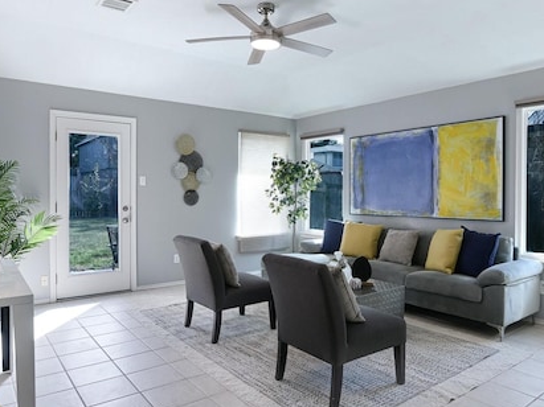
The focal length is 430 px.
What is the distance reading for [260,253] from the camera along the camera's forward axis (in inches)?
262

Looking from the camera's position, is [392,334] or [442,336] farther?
[442,336]

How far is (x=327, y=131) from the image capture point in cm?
635

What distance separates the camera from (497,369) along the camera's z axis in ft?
10.2

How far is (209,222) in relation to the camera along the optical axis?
6.13m

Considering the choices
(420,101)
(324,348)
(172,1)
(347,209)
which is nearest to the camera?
(324,348)

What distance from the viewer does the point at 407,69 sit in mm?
4725

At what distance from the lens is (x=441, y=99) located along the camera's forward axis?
4920 mm

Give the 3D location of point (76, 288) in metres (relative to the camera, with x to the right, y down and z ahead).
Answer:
(-2.27, 0.99, 5.17)

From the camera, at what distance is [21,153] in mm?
4799

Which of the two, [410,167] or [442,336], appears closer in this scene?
[442,336]

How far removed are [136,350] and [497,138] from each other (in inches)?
156

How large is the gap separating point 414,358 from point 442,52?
9.53 feet

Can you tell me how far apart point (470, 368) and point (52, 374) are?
9.75ft

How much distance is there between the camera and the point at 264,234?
667 centimetres

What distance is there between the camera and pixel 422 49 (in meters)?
4.25

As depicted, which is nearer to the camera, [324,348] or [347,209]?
[324,348]

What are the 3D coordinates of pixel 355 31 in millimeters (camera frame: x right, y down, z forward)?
(781, -1610, 3991)

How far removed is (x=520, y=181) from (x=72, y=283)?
16.5ft

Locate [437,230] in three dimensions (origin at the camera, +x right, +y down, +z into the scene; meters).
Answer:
(1.79, 0.29, 4.61)

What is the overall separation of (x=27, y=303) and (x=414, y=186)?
4.27 meters

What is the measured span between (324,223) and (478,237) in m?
2.68

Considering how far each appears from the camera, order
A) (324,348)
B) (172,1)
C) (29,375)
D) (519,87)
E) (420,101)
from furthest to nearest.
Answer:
(420,101) → (519,87) → (172,1) → (324,348) → (29,375)
